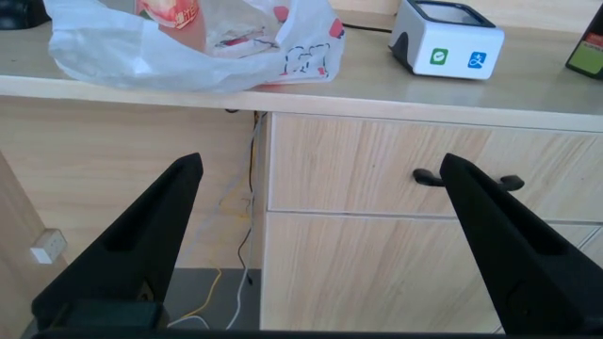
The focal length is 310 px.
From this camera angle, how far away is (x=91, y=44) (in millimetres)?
188

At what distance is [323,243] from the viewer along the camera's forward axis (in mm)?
432

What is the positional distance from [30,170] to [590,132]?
118.0 centimetres

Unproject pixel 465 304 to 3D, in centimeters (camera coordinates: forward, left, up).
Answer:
(54.5, -29.6, -22.7)

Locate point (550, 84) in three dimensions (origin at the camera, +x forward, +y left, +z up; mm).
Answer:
(372, -306, 112)

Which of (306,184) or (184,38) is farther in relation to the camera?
(306,184)

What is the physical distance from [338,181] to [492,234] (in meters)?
0.27

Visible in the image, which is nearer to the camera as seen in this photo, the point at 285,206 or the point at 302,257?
the point at 285,206

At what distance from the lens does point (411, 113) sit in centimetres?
30.8

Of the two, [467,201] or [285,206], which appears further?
[285,206]

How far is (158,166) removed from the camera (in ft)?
2.76

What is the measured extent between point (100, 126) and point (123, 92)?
23.67 inches

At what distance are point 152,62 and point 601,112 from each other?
434 mm

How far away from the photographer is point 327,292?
0.50m

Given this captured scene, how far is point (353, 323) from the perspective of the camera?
21.87 inches

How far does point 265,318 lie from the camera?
51.8 cm

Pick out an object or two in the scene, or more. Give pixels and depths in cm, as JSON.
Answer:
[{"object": "drawers", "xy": [377, 169], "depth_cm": 35.4}]

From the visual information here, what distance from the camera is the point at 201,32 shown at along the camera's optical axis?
32.1cm
